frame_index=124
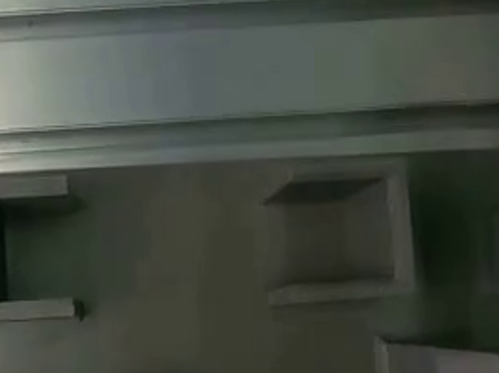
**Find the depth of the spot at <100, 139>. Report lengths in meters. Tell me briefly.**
The camera is 0.250 meters from the spot at <100, 139>.

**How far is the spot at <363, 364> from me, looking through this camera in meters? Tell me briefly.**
0.246 meters from the camera.

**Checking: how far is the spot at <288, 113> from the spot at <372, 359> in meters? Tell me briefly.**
I get 0.085 meters.

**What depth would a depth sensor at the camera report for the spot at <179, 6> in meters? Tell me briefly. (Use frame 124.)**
It's 0.261 meters away.

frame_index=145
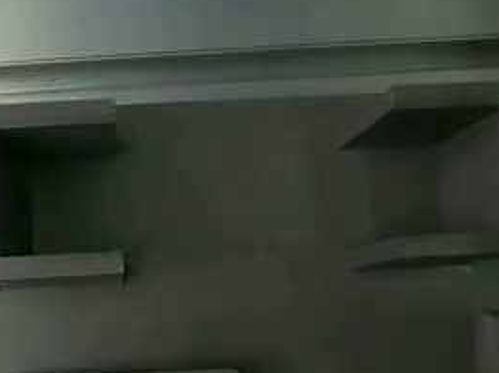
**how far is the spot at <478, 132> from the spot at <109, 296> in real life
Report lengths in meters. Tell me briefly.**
The distance is about 0.099 meters.

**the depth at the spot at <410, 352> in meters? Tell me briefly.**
It's 0.206 meters away.

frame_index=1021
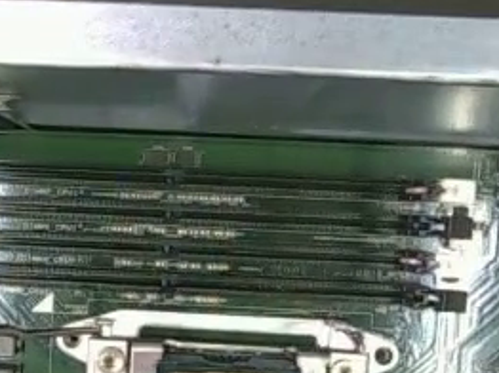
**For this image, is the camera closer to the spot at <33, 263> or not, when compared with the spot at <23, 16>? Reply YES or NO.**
NO

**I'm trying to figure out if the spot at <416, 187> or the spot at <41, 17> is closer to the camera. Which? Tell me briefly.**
The spot at <41, 17> is closest.

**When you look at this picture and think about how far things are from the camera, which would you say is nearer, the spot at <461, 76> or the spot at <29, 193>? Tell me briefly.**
The spot at <461, 76>, by the look of it.

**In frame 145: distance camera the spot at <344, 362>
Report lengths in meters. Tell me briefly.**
I'd estimate 0.202 meters.

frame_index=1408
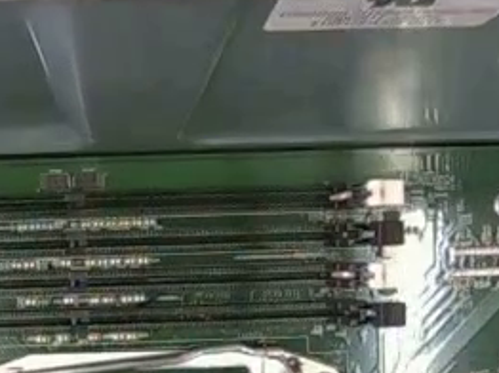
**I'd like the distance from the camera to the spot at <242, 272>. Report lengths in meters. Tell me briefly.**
It's 0.206 meters away.

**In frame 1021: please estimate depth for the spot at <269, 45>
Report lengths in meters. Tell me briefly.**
Approximately 0.081 meters.

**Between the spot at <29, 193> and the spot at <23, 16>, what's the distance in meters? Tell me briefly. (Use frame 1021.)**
About 0.152 meters.

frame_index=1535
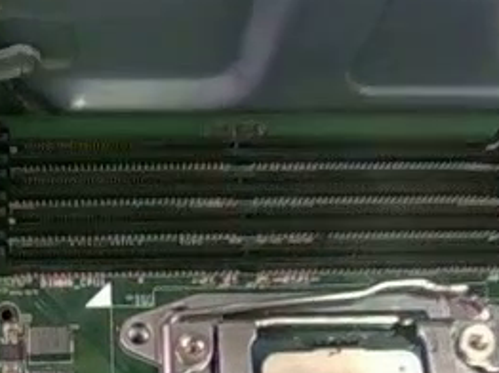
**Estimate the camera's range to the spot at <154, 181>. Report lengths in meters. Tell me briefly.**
Around 0.200 meters.

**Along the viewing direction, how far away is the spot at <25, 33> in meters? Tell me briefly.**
About 0.181 meters from the camera.

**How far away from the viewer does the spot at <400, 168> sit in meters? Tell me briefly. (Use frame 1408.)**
About 0.218 meters.

